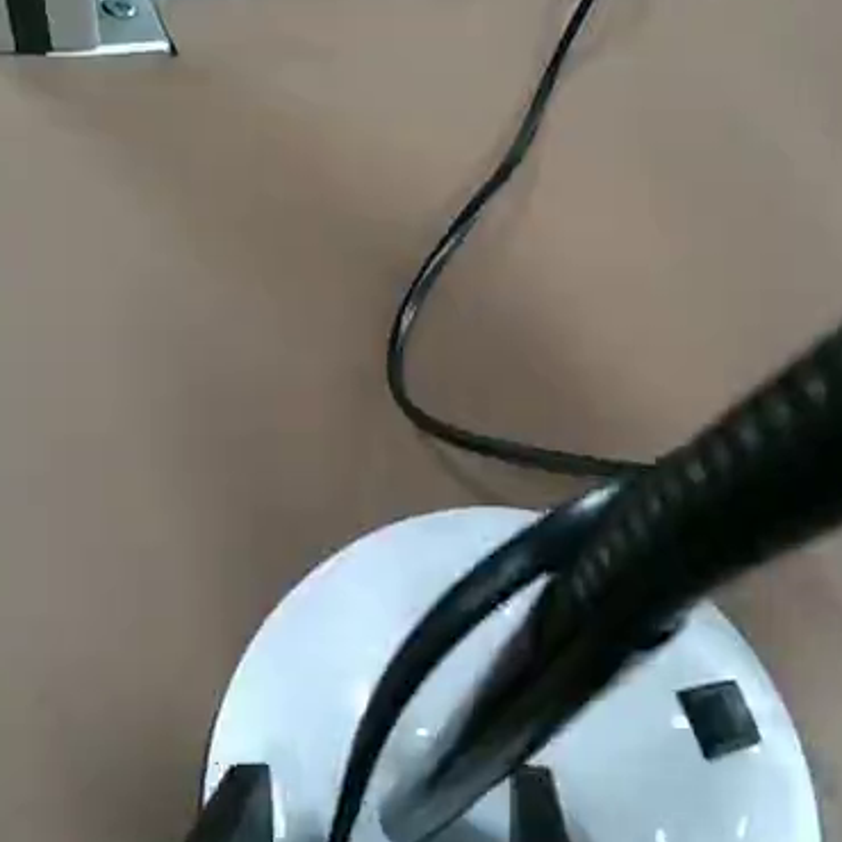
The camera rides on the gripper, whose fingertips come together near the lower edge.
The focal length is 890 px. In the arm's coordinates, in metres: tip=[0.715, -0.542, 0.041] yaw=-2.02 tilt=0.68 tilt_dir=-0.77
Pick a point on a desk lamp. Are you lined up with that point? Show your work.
Desk lamp: at (529, 738)
Where the gripper would land if lowered vertically: (394, 808)
Gap right in the image ~ 0.004 m
Gap up in the image ~ -0.005 m (measured in the arm's xy plane; from this camera angle, the point appears above the landing spot)
Image right, in the arm's axes = (cos(yaw), sin(yaw)) = (cos(-2.02), sin(-2.02)) = (-0.434, -0.901)
Image up, in the arm's axes = (-sin(yaw), cos(yaw)) = (0.901, -0.434)
Move = gap right * image right + gap up * image up = 0.004 * (-0.434, -0.901) + (-0.005) * (0.901, -0.434) = (-0.006, -0.001) m
Target = tip + move = (0.715, -0.542) + (-0.006, -0.001) = (0.709, -0.543) m
Distance to move = sqrt((-0.006)**2 + (-0.001)**2) = 0.006 m
Lined up (within 0.02 m)? 0.006 < 0.02, so yes
